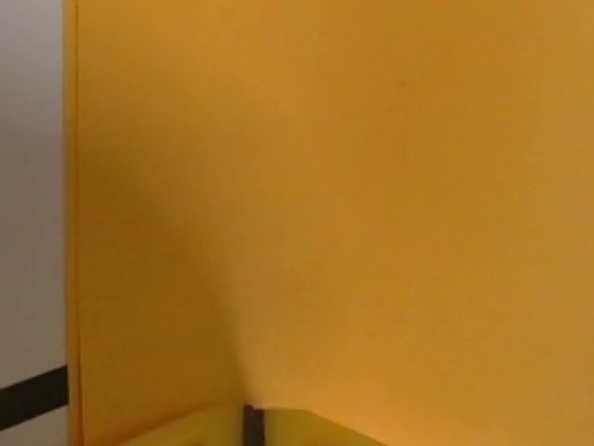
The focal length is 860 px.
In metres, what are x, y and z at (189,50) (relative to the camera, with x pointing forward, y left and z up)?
(0.083, 0.011, 0.017)

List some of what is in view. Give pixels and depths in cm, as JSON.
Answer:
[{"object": "paper", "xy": [419, 5], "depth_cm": 10.2}]

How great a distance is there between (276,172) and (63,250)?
1.00 inches

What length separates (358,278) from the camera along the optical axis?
0.104 metres

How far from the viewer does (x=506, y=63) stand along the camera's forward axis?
0.115 m

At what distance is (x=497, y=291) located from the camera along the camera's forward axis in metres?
0.123

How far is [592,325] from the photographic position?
0.466 feet

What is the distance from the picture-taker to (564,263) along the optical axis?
0.437ft

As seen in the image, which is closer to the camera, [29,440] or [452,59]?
[29,440]

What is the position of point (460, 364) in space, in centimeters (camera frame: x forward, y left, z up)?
(12.0, -2.2, -1.9)

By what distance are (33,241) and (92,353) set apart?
1.3 cm

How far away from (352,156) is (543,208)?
1.57 inches

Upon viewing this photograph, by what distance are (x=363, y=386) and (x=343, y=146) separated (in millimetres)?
31

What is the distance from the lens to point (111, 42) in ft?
0.255

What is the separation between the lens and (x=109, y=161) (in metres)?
0.080

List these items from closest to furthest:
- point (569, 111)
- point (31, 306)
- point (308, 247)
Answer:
point (31, 306) < point (308, 247) < point (569, 111)

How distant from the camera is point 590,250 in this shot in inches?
5.42

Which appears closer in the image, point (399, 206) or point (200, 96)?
point (200, 96)
